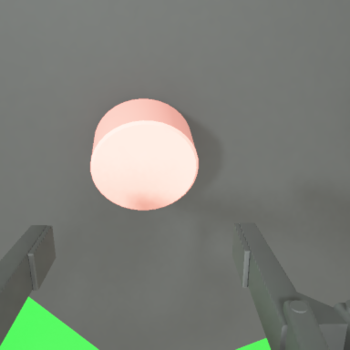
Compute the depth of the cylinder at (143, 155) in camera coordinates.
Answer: 7.9 in
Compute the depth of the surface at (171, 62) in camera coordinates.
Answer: 8.0 in
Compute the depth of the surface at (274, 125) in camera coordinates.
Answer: 9.2 in
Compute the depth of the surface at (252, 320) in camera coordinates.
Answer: 14.0 in
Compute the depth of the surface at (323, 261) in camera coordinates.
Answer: 12.4 in
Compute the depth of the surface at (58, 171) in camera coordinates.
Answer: 9.3 in
